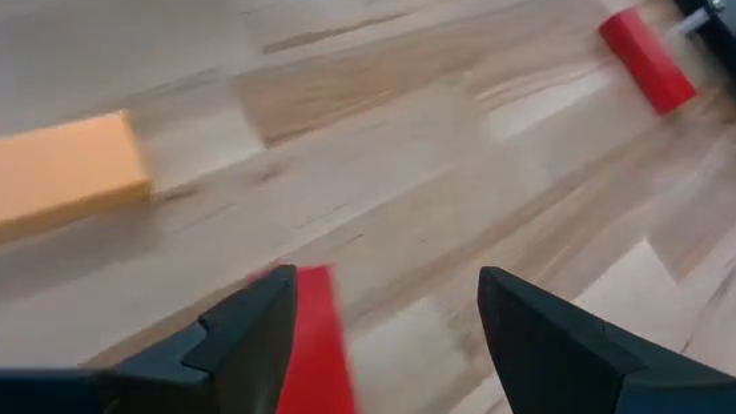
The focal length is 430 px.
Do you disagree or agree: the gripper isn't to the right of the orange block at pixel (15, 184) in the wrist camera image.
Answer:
disagree
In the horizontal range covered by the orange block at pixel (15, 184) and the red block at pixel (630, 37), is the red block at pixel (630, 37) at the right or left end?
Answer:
right
